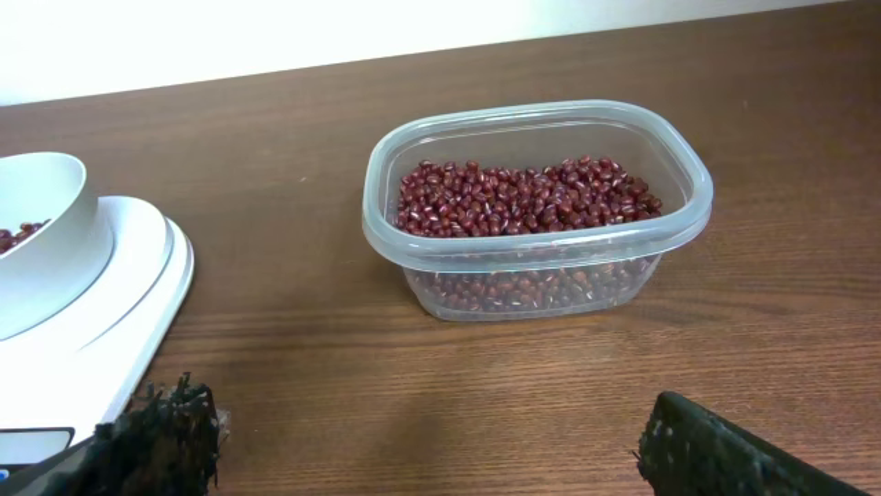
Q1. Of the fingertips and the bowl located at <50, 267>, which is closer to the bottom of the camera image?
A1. the fingertips

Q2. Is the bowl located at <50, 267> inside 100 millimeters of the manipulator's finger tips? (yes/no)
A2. no

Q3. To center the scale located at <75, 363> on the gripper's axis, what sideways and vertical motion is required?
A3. 186 millimeters to the left / 77 millimeters down

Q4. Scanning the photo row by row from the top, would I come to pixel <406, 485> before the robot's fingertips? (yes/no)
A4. no

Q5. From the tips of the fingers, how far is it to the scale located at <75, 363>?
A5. 228 millimeters

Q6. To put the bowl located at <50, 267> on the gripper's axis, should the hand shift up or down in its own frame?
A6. down

